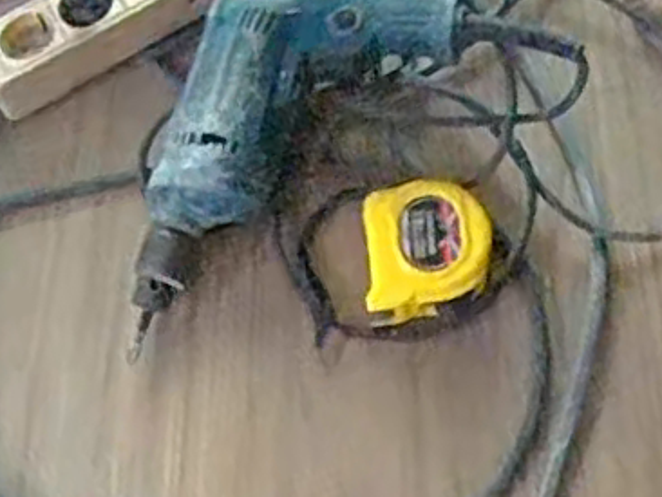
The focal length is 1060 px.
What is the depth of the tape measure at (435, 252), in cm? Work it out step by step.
Edges: (429, 178), (429, 318)
Real size ≈ 8.7 cm
Size in the image = 318 - 178 = 140 px
Depth = focal length × real size / size in the image = 1060 × 8.7 / 140 = 65.9 cm
